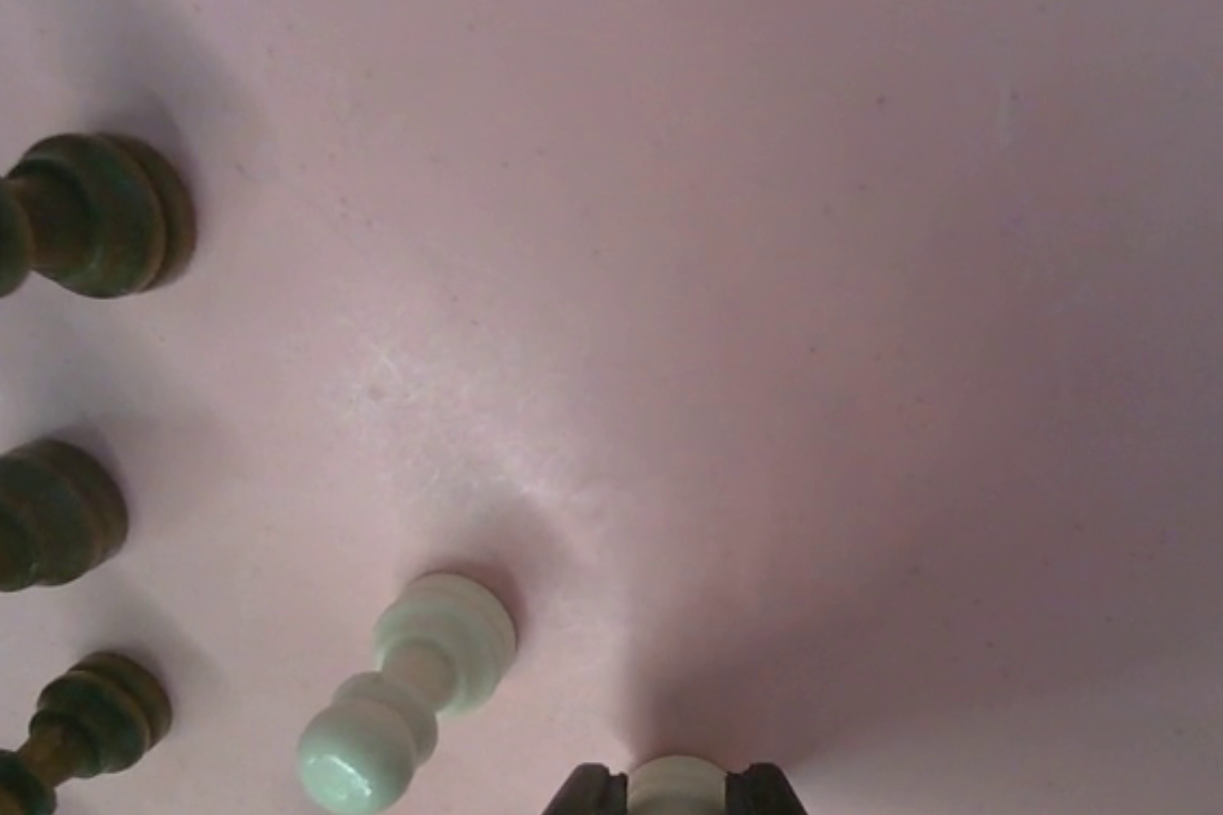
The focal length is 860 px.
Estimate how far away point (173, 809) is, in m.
0.126
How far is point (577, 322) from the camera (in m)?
0.085
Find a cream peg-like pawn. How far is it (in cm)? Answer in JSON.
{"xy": [444, 639], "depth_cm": 9.2}
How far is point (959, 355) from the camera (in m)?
0.079
